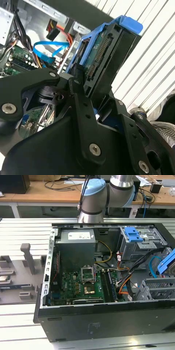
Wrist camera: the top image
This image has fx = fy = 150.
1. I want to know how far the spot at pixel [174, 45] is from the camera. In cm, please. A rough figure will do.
45
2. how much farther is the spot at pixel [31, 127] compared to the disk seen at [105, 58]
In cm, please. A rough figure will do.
39
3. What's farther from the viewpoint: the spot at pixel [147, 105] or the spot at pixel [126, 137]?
spot at pixel [147, 105]
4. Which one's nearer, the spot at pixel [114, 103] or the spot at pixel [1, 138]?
spot at pixel [1, 138]
